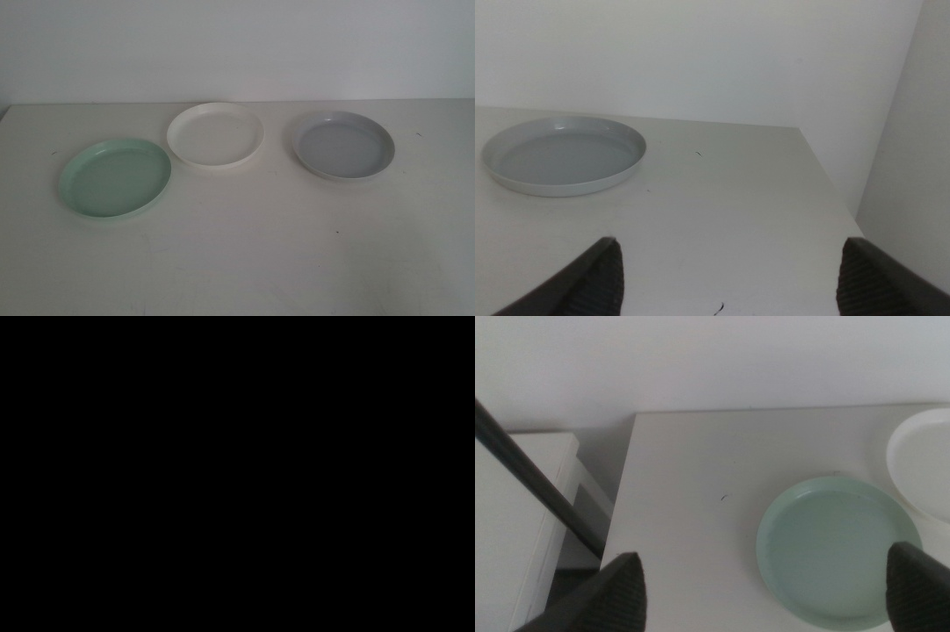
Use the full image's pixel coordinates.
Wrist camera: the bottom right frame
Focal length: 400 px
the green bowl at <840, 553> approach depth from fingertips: 30 cm
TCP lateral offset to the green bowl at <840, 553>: right: 9 cm
